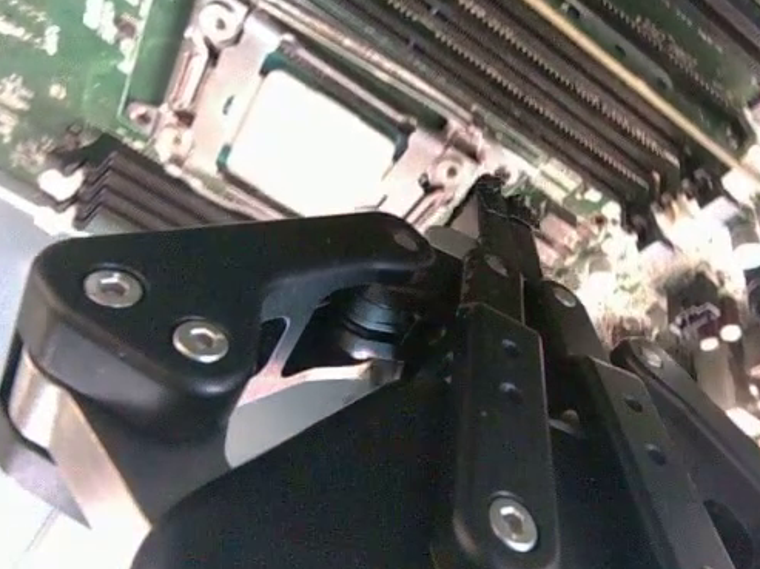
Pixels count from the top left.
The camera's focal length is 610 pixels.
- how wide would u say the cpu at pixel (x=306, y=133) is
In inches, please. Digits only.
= 1.7
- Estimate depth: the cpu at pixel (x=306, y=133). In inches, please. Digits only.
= 6.6
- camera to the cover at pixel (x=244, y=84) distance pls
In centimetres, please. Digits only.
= 16.0
